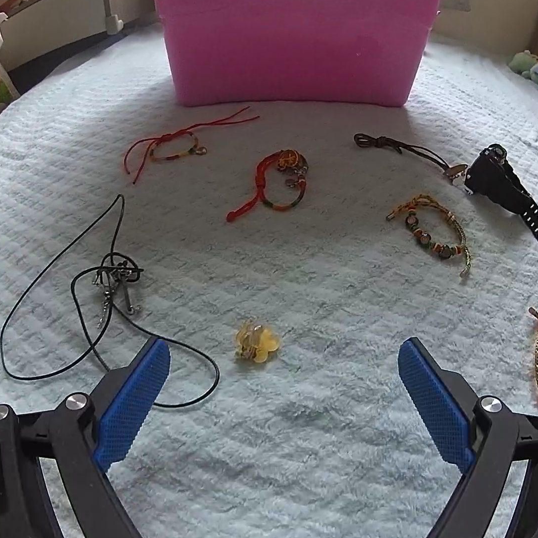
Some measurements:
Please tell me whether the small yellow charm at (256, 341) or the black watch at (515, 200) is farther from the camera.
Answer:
black watch
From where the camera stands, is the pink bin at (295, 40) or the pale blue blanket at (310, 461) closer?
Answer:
pale blue blanket
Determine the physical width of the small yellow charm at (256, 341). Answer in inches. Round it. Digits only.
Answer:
1
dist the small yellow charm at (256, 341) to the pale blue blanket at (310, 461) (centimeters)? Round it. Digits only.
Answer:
7
